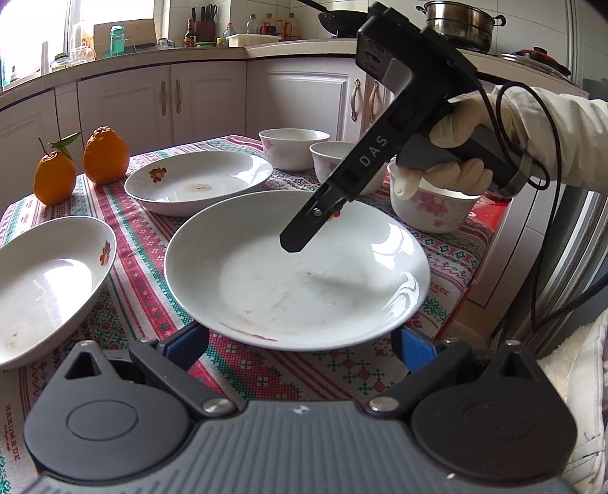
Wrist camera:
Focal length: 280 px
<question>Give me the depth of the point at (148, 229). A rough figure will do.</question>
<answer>about 26 cm</answer>
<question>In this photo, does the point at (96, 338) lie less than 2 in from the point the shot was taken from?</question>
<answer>no</answer>
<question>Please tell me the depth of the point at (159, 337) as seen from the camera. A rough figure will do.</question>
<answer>about 16 cm</answer>
